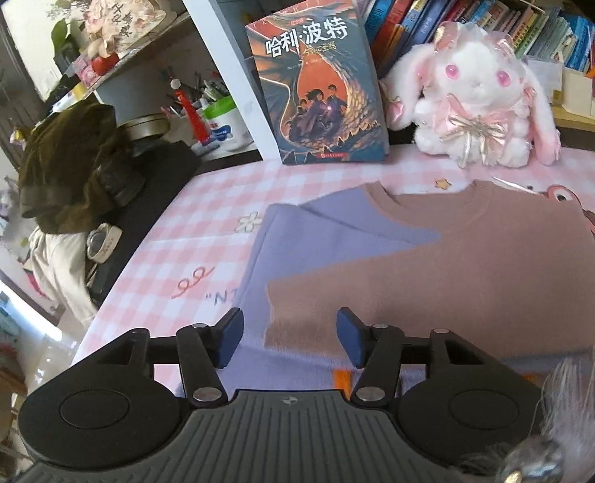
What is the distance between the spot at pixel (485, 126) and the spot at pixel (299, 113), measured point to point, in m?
I'd say 0.245 m.

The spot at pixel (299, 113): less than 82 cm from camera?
Yes.

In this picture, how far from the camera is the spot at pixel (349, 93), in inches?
11.6 in.

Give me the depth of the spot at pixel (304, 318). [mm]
201 mm or so.

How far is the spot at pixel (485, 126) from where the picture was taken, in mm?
Estimated at 234 mm.

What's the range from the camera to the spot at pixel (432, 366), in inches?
It's about 2.6 in away.

